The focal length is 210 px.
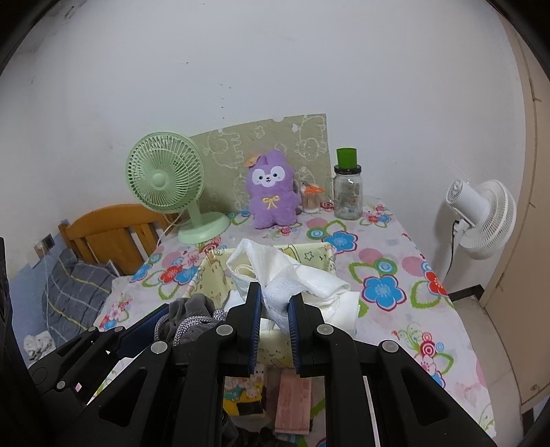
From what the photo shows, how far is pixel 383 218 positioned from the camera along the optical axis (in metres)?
0.520

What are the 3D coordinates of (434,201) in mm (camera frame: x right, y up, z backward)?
(603, 127, -618)

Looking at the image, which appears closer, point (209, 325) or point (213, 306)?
point (209, 325)

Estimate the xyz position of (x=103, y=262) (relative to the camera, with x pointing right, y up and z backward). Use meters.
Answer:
(-0.932, -0.148, -0.883)

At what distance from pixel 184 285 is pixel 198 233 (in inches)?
7.73

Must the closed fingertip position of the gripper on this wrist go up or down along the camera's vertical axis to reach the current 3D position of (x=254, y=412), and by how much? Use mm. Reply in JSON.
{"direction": "down", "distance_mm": 161}

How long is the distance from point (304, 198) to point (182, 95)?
0.506 meters

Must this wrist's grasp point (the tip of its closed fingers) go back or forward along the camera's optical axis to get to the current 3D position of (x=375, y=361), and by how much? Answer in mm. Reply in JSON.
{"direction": "back", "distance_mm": 68}

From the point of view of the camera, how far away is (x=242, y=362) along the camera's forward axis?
0.065 m

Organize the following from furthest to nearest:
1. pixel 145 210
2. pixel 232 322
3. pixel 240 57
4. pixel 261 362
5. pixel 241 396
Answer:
pixel 145 210
pixel 240 57
pixel 261 362
pixel 241 396
pixel 232 322

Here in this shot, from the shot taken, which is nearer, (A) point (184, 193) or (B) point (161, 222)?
(A) point (184, 193)

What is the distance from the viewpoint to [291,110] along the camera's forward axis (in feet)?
1.751

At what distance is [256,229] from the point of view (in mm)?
579

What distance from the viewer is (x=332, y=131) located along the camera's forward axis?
1.817 feet

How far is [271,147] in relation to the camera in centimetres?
59.7

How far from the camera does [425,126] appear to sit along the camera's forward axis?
49.2 cm

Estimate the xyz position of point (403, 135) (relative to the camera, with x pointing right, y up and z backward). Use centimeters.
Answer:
(41.1, 31.8, -52.4)

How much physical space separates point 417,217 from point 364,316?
582mm

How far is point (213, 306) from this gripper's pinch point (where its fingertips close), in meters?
0.046

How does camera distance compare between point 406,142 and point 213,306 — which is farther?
point 406,142

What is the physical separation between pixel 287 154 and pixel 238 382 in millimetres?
585

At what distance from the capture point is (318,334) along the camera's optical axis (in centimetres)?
7.4

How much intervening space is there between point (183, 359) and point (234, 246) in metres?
0.467

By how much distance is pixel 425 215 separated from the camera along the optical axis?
0.651 metres

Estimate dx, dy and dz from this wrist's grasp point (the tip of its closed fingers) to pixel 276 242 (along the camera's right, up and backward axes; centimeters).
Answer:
(0.6, 2.0, -38.0)

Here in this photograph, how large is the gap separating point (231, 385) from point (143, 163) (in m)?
0.482

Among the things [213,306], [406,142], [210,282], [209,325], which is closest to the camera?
[209,325]
